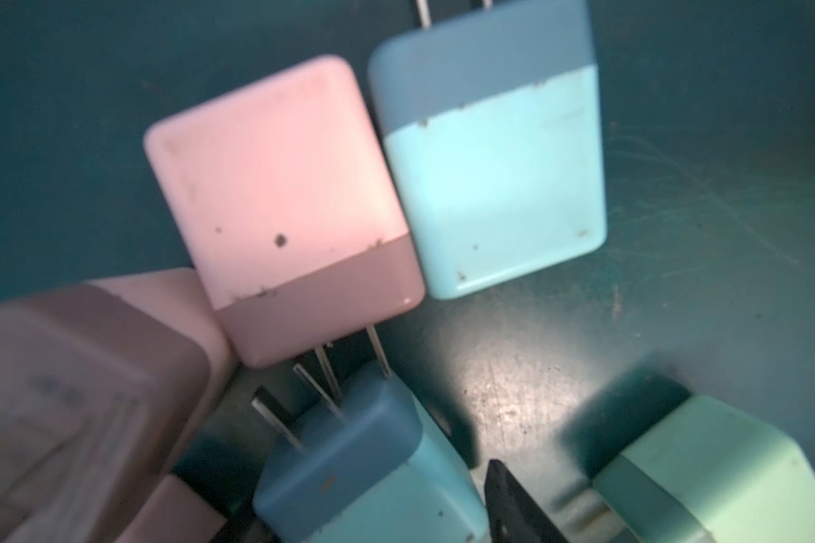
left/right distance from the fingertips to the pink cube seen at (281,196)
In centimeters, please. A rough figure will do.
Roughly 2 centimeters to the left.
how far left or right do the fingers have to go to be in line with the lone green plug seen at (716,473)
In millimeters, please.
Estimate: 88 millimeters to the right.
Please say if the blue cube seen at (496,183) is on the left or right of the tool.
Easy: right.
